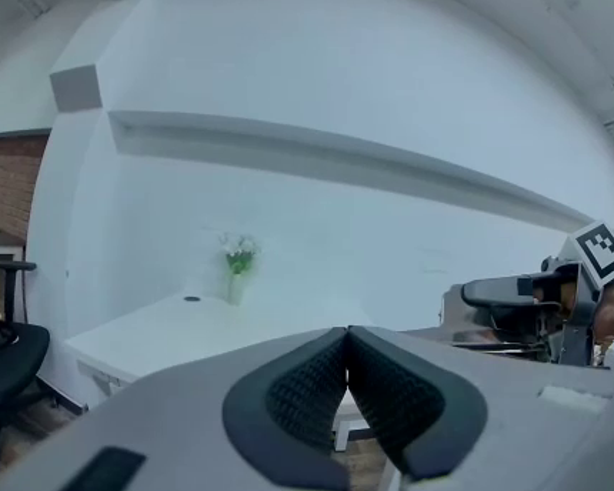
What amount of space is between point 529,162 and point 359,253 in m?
1.260

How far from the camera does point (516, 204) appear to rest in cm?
101.0

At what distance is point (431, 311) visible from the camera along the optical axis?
995 millimetres

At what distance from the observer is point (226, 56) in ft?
2.536

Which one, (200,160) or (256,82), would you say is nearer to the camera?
(256,82)

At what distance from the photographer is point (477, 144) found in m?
0.818

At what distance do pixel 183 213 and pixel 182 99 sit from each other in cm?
50.4

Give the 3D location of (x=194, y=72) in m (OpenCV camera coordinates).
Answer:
(-0.552, -0.758, 0.772)

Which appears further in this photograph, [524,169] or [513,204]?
[513,204]

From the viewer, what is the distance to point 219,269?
0.956m

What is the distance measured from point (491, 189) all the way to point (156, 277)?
189.0cm

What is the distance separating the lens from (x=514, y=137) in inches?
32.83

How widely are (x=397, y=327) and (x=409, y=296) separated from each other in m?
0.168

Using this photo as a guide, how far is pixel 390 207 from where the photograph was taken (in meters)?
0.971

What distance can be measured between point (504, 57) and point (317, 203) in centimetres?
187.3

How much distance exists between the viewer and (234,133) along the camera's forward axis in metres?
0.932

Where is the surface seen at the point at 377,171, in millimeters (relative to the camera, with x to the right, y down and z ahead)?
(338, -357, 965)

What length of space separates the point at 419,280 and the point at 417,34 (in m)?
1.428

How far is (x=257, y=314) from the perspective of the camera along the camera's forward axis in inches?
32.27

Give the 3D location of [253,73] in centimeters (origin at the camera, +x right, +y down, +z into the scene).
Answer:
(-26.9, -73.9, 77.9)
